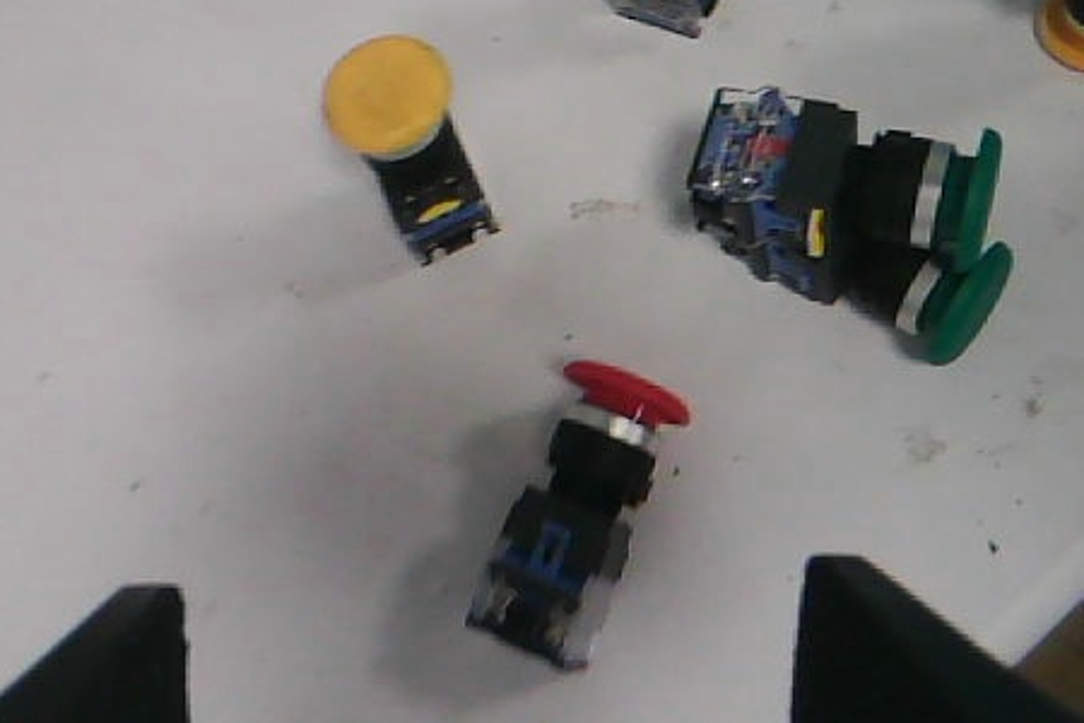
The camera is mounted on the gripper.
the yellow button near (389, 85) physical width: 3.5 centimeters
